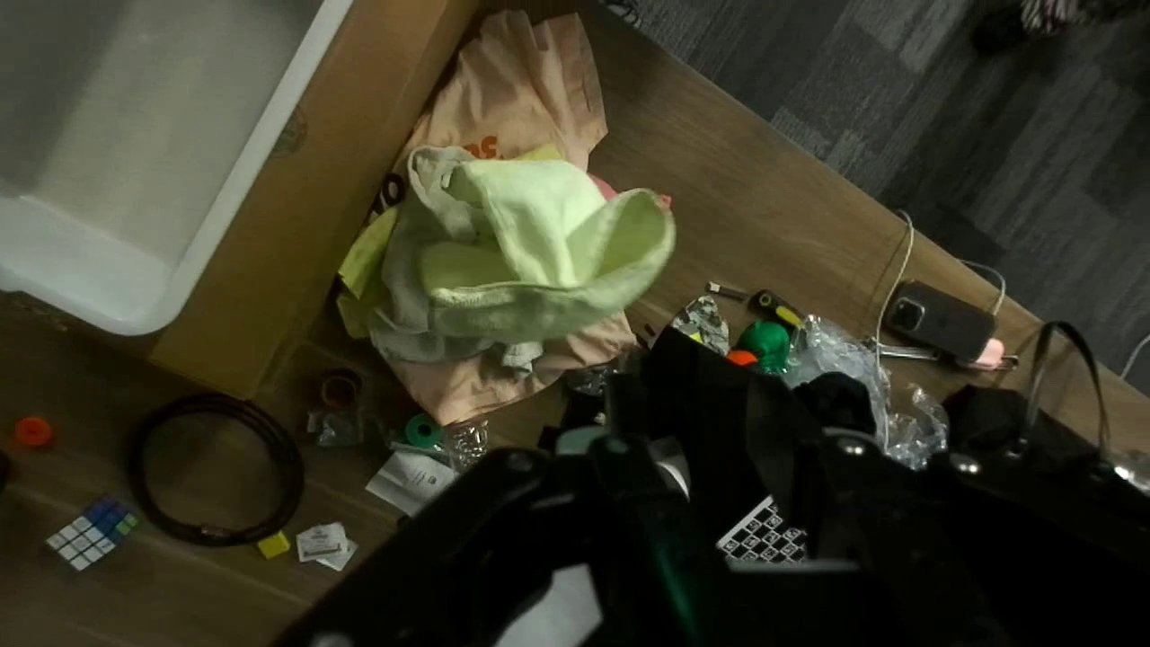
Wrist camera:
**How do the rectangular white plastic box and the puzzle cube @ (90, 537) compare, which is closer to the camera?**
The rectangular white plastic box.

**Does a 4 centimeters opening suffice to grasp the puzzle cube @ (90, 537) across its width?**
No.

